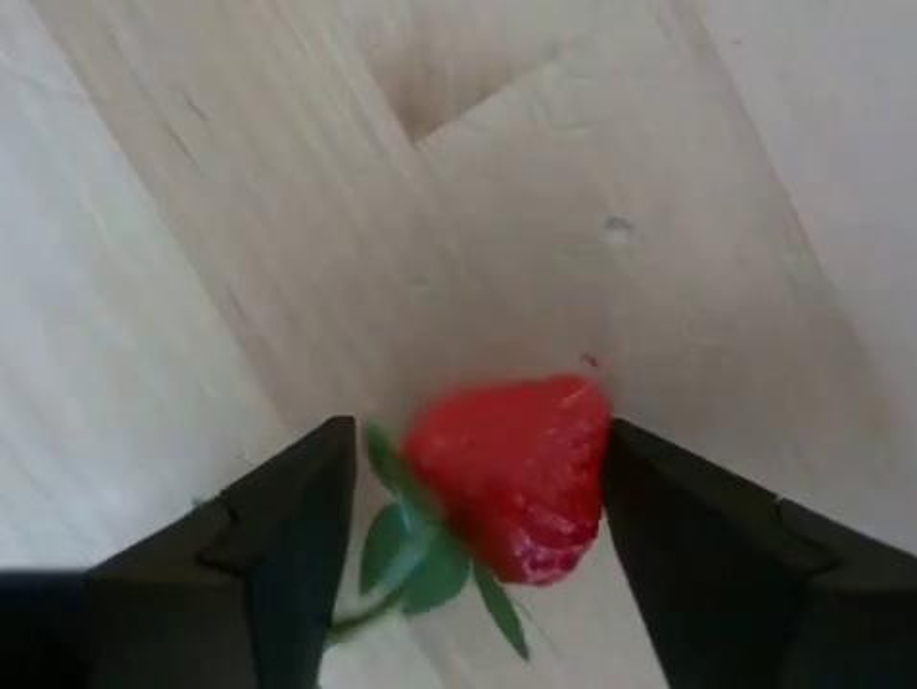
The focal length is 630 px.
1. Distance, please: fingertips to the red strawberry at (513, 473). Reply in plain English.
Straight-line range from the fingertips to the red strawberry at (513, 473): 1.5 cm.
